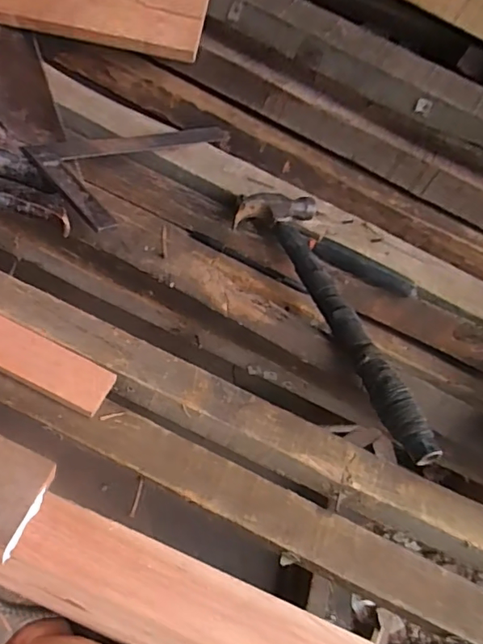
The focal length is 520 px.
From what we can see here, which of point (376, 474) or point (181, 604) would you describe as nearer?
point (181, 604)

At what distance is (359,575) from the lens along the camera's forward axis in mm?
482

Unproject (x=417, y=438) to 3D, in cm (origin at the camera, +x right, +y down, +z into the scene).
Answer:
(13.5, 10.2, 44.7)

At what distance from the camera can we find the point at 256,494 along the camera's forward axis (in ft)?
1.607

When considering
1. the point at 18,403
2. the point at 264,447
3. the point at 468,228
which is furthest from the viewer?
the point at 468,228

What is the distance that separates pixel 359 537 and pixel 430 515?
7.7cm

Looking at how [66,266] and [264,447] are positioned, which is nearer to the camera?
[264,447]

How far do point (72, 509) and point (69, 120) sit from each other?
19.69 inches

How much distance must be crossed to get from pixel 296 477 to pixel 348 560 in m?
0.095

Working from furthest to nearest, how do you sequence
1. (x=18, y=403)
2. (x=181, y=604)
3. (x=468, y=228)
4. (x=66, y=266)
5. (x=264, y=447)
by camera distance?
(x=468, y=228), (x=66, y=266), (x=264, y=447), (x=18, y=403), (x=181, y=604)

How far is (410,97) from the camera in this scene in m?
0.684

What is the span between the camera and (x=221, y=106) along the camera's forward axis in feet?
2.413

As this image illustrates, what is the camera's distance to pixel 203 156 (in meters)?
0.670

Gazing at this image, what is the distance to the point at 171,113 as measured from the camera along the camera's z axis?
733 mm

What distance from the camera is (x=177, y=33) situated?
677 mm

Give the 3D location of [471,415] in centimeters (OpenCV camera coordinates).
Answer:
(19.8, 9.5, 51.8)

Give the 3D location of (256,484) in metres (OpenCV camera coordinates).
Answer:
(0.011, 0.164, 0.496)

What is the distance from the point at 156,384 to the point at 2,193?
0.751 ft

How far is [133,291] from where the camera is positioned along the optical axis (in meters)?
0.576

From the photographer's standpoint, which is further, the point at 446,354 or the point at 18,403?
the point at 446,354

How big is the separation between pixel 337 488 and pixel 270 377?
144 millimetres

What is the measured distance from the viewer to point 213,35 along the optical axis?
73.5 cm

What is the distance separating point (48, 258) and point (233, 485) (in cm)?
32.9
